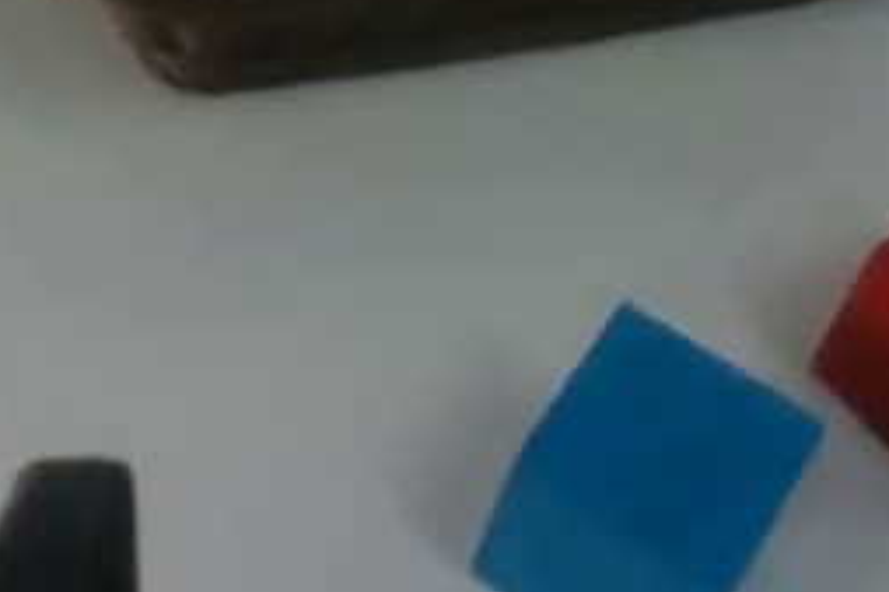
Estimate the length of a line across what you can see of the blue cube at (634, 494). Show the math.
Actual span ≈ 4.8 cm
Endpoints: (533, 432), (748, 564)
Span in pixels = sqrt((748 - 533)^2 + (564 - 432)^2) = 252 px
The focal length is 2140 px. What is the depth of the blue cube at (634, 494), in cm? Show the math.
Depth = focal length * actual span / span in pixels = 2140 * 4.8 / 252 = 40.8 cm
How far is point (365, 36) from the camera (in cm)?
54.0
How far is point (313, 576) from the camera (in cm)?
46.9
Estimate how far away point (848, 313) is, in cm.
49.4
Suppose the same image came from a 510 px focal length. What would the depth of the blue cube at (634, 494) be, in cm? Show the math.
Depth = focal length * actual span / span in pixels = 510 * 4.8 / 252 = 9.7 cm
